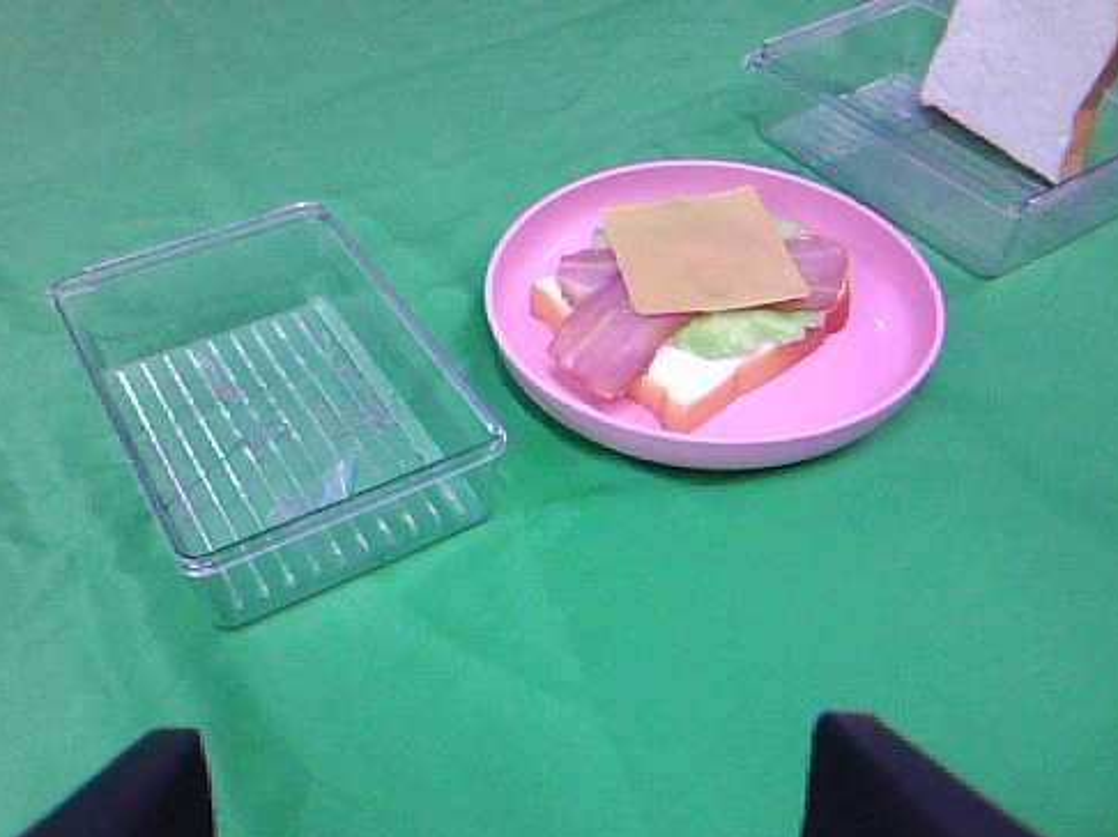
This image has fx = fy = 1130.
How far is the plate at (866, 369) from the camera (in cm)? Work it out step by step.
Actual size ≈ 20.7 cm
Edge pixels: (488, 315), (944, 315)
Size in pixels = 944 - 488 = 456 px
Depth = focal length · actual size / size in pixels = 1130 · 20.7 / 456 = 51.3 cm
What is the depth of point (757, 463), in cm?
47.7
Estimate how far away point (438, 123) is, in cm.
69.2
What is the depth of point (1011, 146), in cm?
64.6
